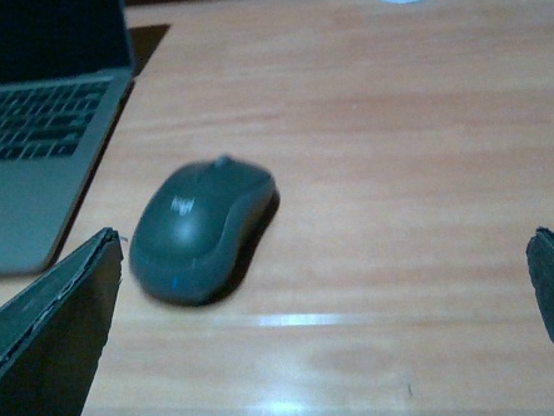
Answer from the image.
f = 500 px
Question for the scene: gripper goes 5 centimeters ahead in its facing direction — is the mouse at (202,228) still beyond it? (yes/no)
Yes.
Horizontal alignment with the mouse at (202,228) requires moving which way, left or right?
Left.
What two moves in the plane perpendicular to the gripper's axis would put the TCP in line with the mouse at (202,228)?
Left by 4.4 centimeters / down by 8.4 centimeters.
